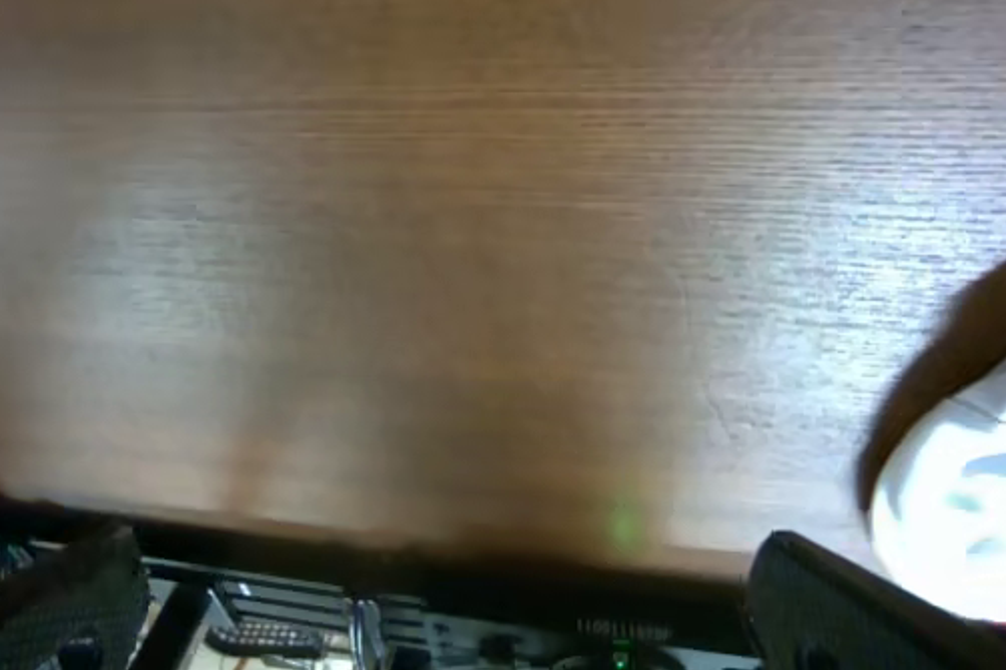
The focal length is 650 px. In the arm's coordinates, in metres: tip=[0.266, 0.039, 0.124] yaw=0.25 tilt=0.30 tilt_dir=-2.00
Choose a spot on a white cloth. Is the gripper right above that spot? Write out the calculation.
White cloth: pixel (984, 488)
Spot straight below the gripper: (535, 170)
Error right in the picture ≈ 0.156 m
Error up in the picture ≈ -0.085 m
Picture right, in the arm's axes = (cos(yaw), sin(yaw)) = (cos(0.25), sin(0.25)) = (0.969, 0.247)
Picture up, in the arm's axes = (-sin(yaw), cos(yaw)) = (-0.247, 0.969)
Move = error right · picture right + error up · picture up = 0.156 · (0.969, 0.247) + (-0.085) · (-0.247, 0.969) = (0.172, -0.044) m
Target = tip + move = (0.266, 0.039) + (0.172, -0.044) = (0.438, -0.005) m
Length of the move = √(0.172² + (-0.044)²) = 0.178 m
Lined up (within 0.02 m)? 0.178 ≥ 0.02, so no
